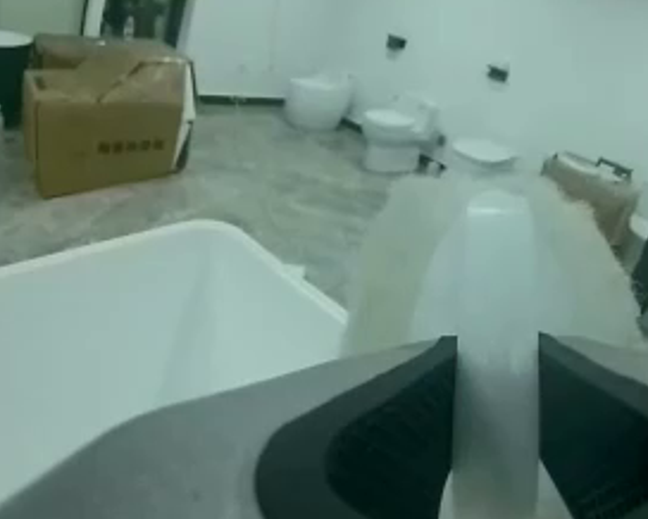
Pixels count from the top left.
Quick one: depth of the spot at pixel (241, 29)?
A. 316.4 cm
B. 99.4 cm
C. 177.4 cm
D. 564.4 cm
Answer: A
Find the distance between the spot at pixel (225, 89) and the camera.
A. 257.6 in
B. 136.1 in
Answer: B
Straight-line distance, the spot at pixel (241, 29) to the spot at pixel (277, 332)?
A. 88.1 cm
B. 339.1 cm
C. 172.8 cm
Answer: B
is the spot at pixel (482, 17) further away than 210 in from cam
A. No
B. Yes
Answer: A
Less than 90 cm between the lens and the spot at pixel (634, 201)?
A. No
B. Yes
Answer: A
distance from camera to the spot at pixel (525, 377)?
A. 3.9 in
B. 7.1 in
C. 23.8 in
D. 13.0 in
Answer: A
